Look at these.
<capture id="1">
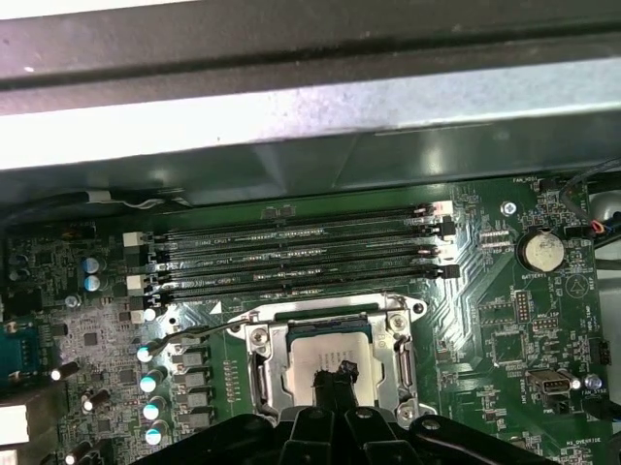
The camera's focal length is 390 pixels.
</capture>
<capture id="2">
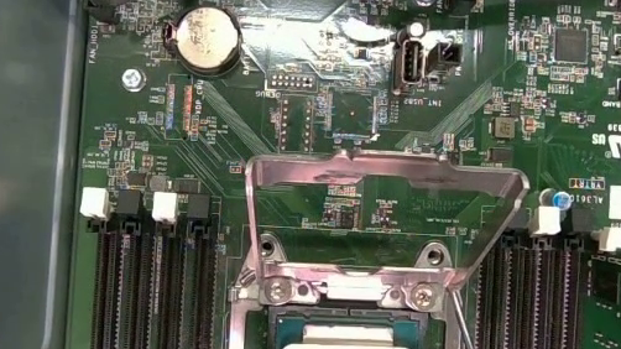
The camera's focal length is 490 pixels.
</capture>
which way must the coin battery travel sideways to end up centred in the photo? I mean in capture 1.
Left.

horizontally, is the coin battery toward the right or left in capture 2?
Left.

